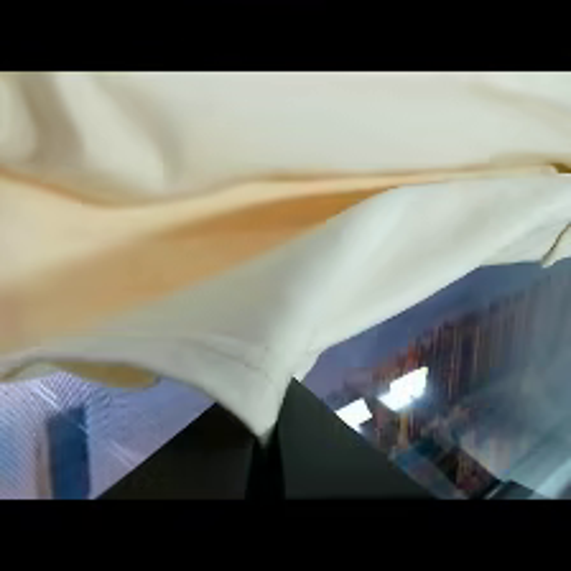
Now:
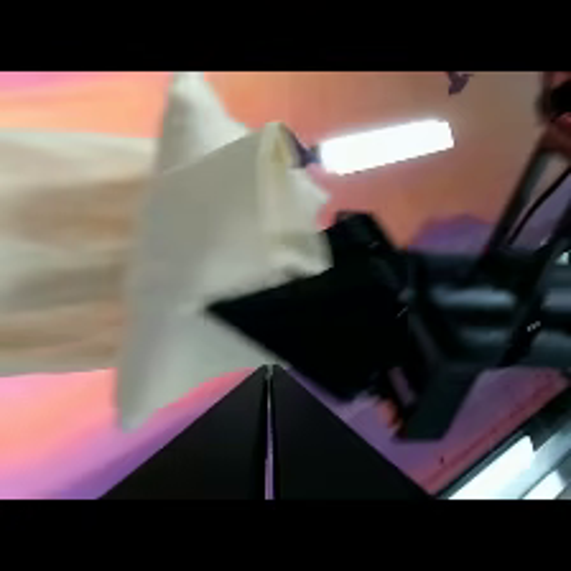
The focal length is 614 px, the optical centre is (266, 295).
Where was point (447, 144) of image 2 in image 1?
out of view
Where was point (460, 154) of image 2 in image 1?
out of view
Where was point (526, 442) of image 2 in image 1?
out of view
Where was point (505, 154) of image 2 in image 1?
out of view
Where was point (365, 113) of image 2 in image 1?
out of view
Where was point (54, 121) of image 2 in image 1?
out of view
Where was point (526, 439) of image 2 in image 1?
out of view
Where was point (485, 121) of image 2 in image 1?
out of view
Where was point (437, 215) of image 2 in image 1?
out of view
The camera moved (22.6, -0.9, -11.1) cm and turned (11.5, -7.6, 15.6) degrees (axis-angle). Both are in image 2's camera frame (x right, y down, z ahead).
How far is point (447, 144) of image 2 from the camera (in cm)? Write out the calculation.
Same point in image 1: out of view, so can't triangulate
Depth by eye ≈ 71.8 cm
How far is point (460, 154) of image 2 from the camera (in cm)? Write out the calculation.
Same point in image 1: out of view, so can't triangulate
Depth by eye ≈ 73.1 cm
